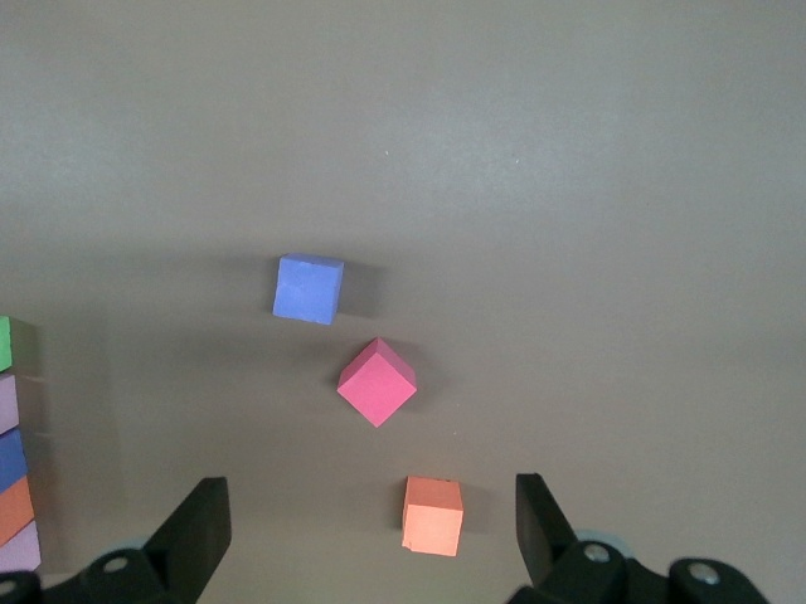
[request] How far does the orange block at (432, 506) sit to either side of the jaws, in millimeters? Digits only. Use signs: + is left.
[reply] -43
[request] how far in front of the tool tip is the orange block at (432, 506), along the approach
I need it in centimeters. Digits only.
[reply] 35.0
